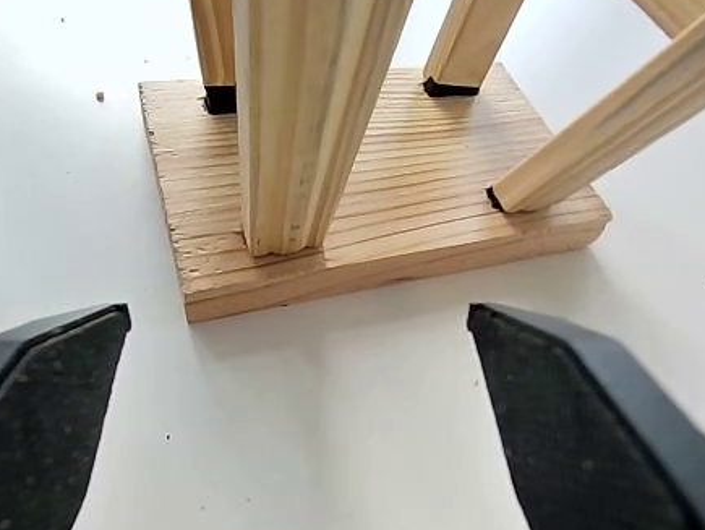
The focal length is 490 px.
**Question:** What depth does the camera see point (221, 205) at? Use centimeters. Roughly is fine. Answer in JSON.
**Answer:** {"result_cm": 21}

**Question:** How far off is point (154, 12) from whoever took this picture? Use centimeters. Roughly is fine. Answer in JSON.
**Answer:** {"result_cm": 31}

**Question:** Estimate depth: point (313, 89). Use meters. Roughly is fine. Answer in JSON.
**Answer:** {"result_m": 0.14}

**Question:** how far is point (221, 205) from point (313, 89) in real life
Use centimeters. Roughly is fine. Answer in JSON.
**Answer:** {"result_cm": 9}

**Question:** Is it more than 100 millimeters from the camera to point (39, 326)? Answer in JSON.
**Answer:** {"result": false}

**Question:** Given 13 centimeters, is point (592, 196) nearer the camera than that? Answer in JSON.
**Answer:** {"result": false}

